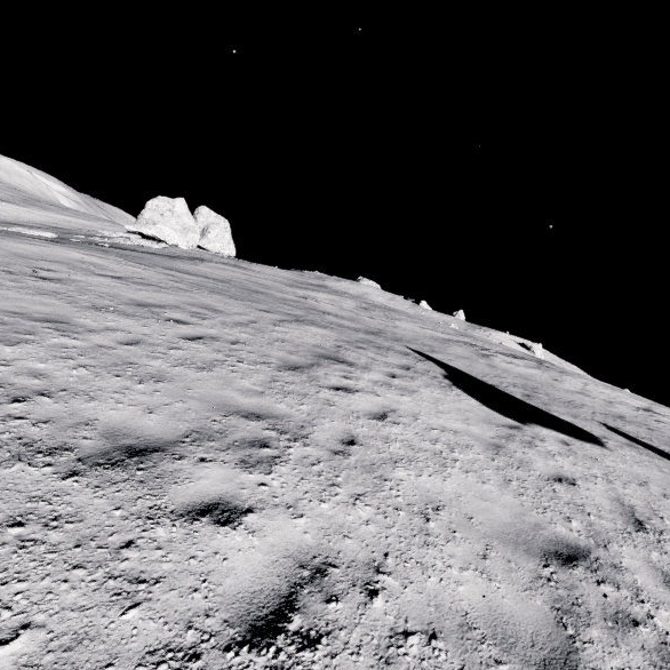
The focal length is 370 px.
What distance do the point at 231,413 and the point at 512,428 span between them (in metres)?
6.31

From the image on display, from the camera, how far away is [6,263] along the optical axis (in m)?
8.79

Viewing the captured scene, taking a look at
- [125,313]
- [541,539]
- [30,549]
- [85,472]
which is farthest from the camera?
[125,313]

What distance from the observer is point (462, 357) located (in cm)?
1604

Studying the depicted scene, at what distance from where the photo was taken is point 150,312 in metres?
8.31

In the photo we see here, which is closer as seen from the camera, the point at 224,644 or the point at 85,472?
the point at 224,644

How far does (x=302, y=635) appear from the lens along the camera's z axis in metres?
2.55

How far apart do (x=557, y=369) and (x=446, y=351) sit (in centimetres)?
980

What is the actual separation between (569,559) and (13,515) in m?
5.42

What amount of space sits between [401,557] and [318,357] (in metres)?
5.76

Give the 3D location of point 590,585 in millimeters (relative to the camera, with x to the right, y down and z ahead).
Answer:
(2687, 2638, 3895)

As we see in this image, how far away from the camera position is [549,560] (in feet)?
13.4

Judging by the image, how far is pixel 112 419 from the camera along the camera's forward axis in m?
4.19

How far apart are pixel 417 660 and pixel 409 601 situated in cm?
44

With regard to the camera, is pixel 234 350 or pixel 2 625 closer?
pixel 2 625

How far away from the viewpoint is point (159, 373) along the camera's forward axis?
220 inches

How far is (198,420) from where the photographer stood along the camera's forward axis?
468cm

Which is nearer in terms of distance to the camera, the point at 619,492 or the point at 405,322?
the point at 619,492

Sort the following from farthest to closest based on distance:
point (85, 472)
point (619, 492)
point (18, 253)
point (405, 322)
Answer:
point (405, 322) → point (18, 253) → point (619, 492) → point (85, 472)

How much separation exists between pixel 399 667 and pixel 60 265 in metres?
11.7

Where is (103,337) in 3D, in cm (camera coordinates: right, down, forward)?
(-393, 5, 621)

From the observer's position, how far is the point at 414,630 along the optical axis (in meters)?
2.83

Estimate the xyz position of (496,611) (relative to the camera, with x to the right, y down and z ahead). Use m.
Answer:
(1.41, 2.40, 3.23)
